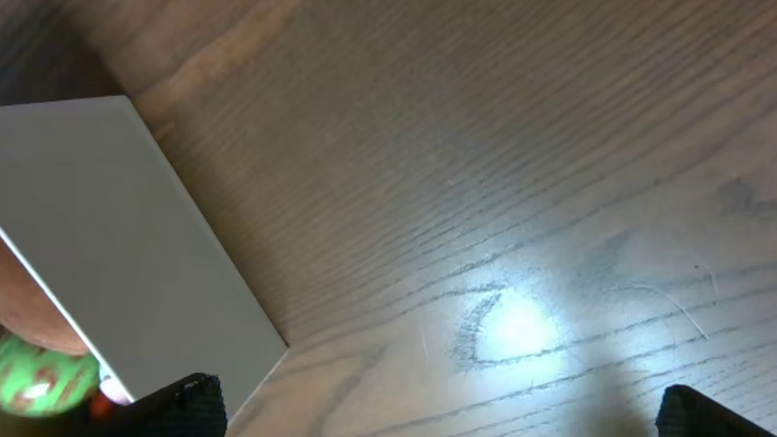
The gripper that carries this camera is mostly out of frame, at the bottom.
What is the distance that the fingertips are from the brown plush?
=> 0.233 m
